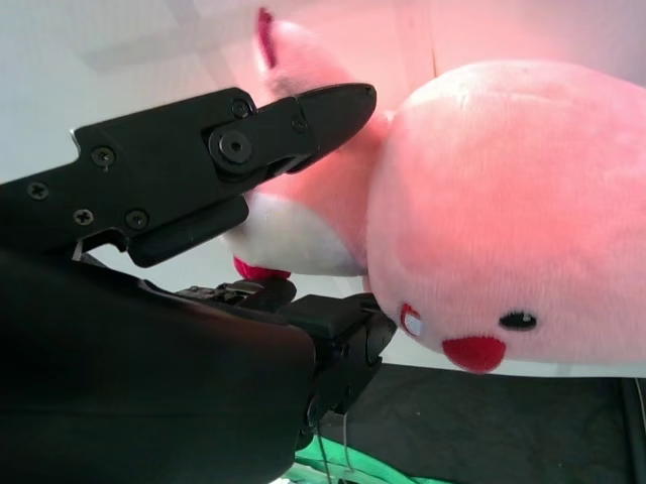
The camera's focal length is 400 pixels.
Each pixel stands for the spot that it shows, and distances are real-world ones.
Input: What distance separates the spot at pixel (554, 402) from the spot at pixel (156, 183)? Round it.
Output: The distance is about 73 cm.
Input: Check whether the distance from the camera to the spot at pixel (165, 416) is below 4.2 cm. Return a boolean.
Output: False
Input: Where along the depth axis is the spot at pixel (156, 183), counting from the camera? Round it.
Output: Somewhere near 7 cm.
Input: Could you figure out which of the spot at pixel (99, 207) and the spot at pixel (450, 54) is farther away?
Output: Probably the spot at pixel (450, 54).
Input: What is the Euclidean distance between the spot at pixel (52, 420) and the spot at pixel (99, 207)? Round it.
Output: It's about 3 cm.
